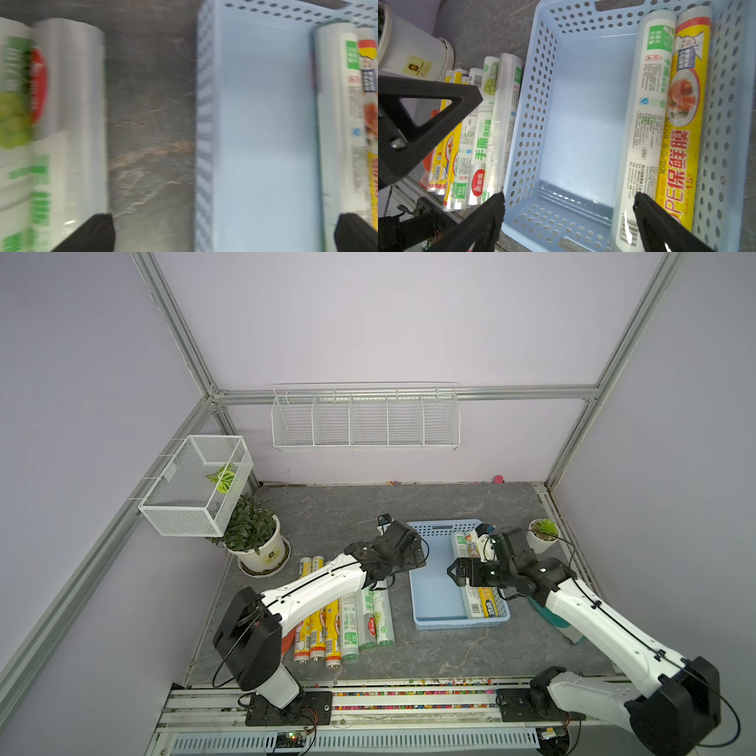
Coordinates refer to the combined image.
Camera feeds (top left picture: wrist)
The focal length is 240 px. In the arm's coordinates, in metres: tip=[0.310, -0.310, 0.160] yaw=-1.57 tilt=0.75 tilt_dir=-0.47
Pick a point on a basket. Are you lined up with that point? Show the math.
Basket: at (267, 116)
Spot straight below the gripper: (160, 175)
Gap right in the image ~ 0.117 m
Gap up in the image ~ 0.056 m
Image right, in the arm's axes = (cos(yaw), sin(yaw)) = (cos(-1.57), sin(-1.57)) = (0.001, -1.000)
Image up, in the arm's axes = (-sin(yaw), cos(yaw)) = (1.000, 0.001)
Move = gap right * image right + gap up * image up = 0.117 * (0.001, -1.000) + 0.056 * (1.000, 0.001) = (0.056, -0.117) m
Target = tip + move = (0.310, -0.310) + (0.056, -0.117) = (0.366, -0.427) m
Distance to move = sqrt(0.056**2 + (-0.117)**2) = 0.130 m
Lined up (within 0.02 m)? 0.130 >= 0.02, so no
